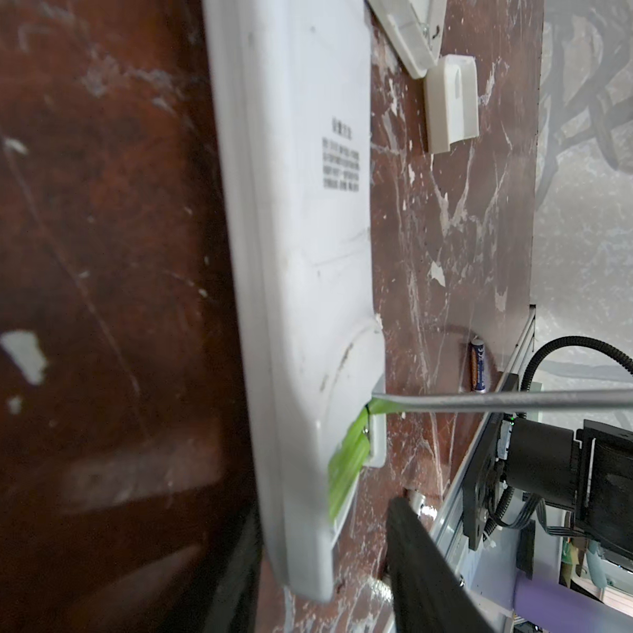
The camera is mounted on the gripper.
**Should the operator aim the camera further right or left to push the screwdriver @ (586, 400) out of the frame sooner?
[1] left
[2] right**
1

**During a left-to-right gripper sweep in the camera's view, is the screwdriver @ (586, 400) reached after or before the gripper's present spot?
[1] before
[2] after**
2

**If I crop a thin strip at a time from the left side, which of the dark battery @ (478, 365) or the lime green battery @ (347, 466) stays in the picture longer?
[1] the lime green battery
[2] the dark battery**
2

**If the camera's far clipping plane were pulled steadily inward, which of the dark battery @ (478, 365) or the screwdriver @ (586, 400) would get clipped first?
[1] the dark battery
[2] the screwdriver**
1

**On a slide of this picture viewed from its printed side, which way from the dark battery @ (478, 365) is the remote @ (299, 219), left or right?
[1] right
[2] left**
2

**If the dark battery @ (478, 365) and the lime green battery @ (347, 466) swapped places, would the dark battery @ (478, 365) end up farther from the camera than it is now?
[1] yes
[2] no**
2

